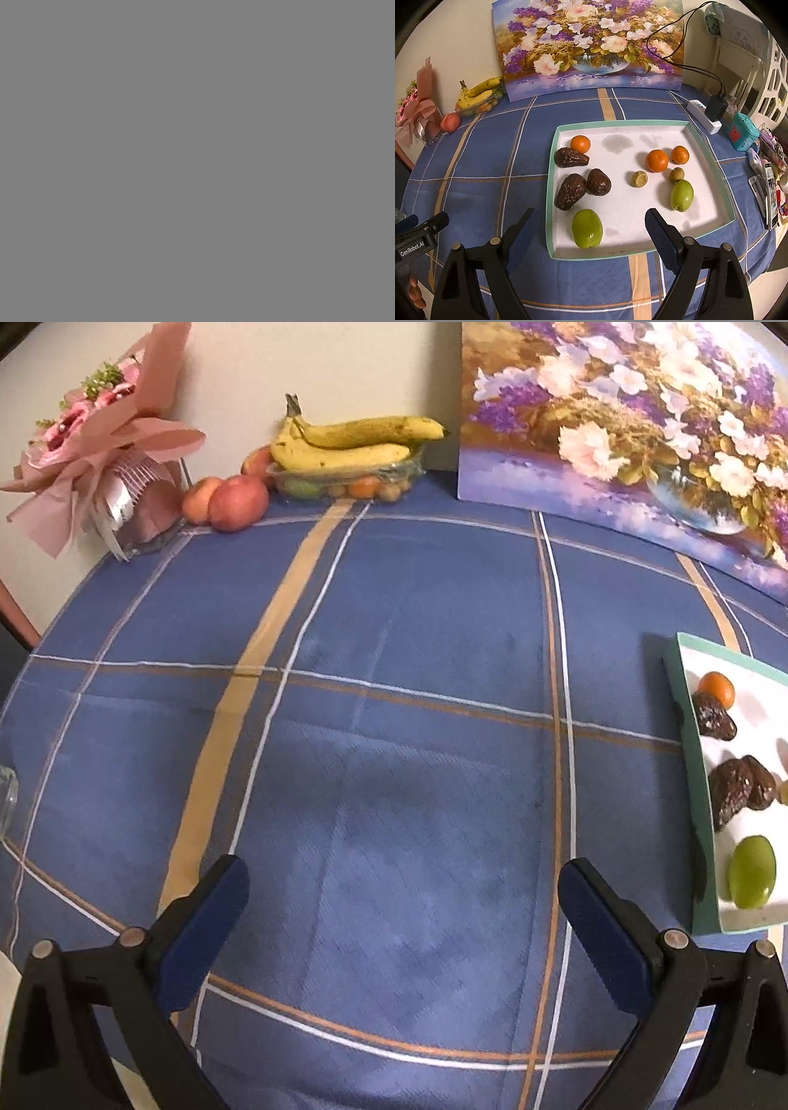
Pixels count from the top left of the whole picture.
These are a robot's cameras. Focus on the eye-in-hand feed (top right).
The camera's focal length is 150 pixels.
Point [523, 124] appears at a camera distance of 34 cm.
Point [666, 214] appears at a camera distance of 20 cm.
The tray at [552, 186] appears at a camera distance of 22 cm.
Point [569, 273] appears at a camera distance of 17 cm.
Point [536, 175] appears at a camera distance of 26 cm.
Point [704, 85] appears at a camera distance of 45 cm.
